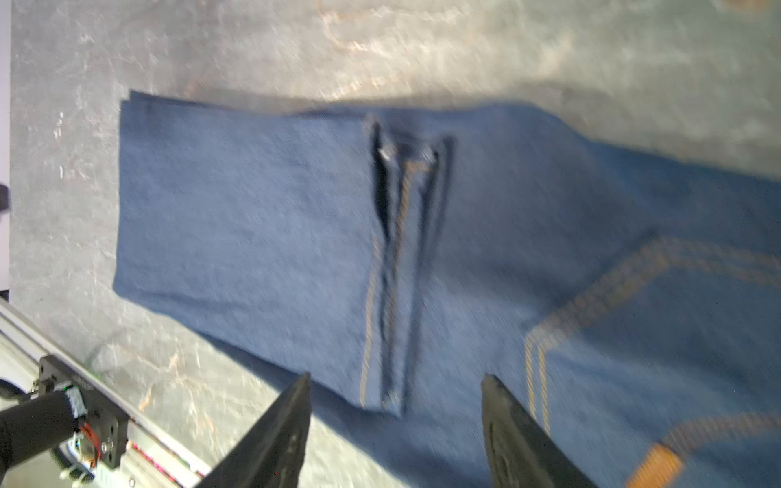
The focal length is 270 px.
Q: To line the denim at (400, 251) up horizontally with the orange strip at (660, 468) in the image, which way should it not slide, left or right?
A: left
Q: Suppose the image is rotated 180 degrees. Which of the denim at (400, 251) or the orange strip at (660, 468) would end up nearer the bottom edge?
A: the denim
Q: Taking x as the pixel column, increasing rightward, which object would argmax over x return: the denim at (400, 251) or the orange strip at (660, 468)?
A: the orange strip
